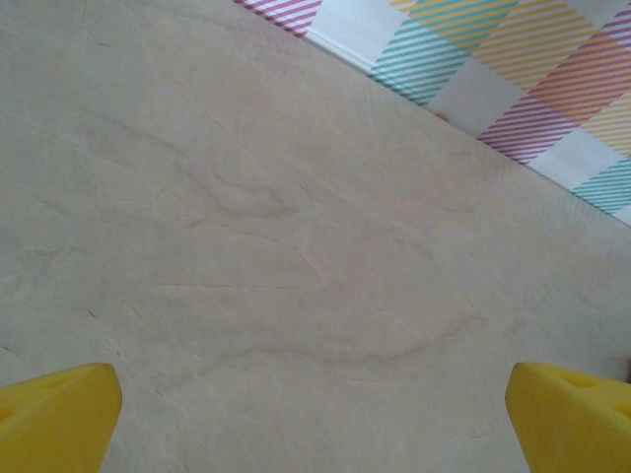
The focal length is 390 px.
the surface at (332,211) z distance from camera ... 34.1 cm
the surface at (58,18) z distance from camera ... 30.9 cm
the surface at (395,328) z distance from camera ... 31.1 cm
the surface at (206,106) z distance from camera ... 33.4 cm
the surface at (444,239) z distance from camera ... 38.9 cm
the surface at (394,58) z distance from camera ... 45.6 cm
